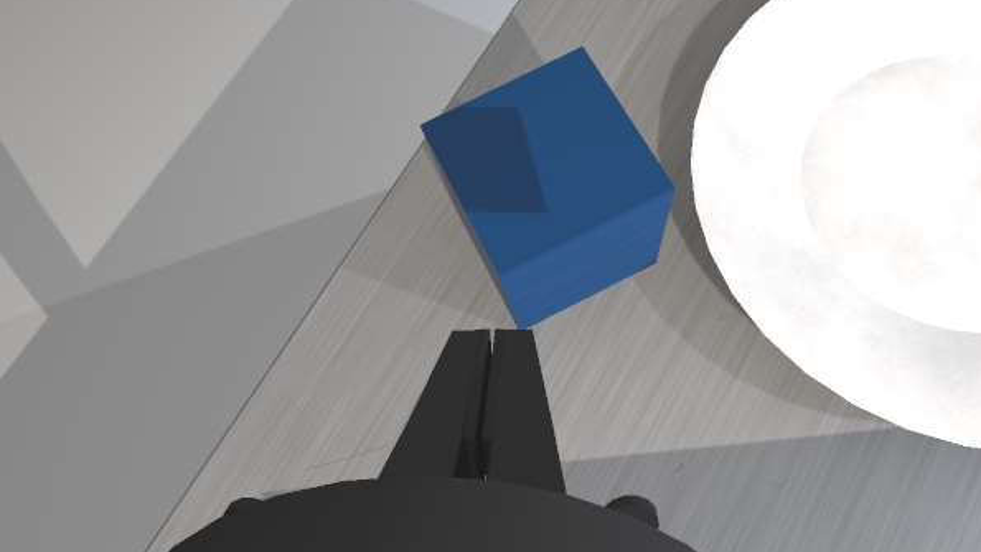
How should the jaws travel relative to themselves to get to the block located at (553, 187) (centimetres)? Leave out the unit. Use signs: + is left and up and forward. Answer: -1.2, 0.2, 9.4
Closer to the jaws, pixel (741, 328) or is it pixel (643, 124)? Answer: pixel (741, 328)
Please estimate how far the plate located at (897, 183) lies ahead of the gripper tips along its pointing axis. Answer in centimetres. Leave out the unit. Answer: 14.5
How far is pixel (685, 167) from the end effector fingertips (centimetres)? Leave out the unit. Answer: 17.5
